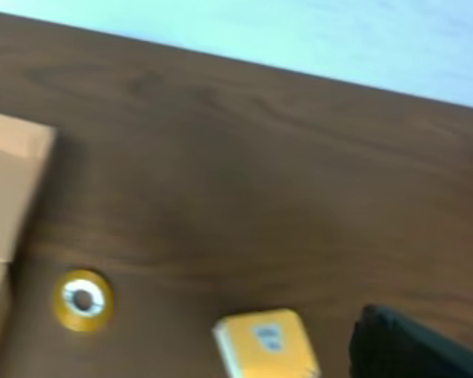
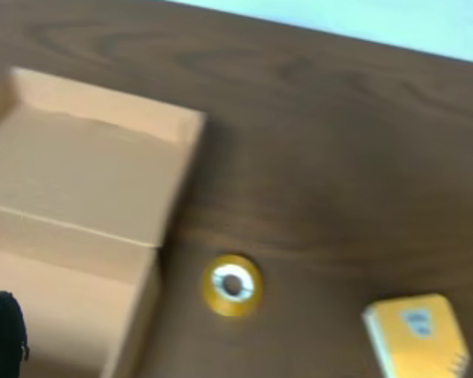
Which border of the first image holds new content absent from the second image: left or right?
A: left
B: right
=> B
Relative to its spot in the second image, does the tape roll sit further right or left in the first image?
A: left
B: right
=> A
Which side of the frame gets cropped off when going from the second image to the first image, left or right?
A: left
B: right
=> A
